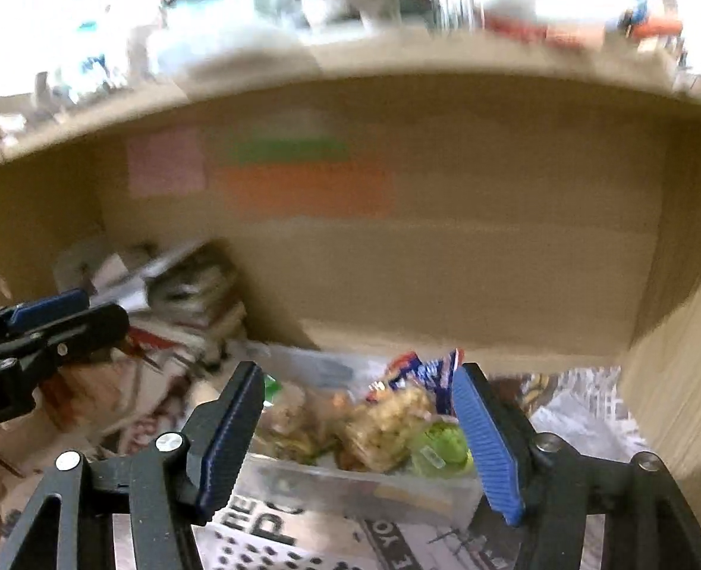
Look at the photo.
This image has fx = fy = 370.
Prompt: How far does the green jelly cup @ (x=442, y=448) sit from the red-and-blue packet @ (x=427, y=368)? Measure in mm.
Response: About 101 mm

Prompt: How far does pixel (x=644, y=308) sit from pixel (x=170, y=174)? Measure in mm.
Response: About 625 mm

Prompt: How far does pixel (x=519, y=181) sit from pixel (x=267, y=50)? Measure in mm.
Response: About 285 mm

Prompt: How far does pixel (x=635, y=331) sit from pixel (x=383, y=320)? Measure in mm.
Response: About 325 mm

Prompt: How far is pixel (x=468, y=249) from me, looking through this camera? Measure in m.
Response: About 0.384 m

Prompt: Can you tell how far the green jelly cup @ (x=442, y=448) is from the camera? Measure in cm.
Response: About 24.2 cm

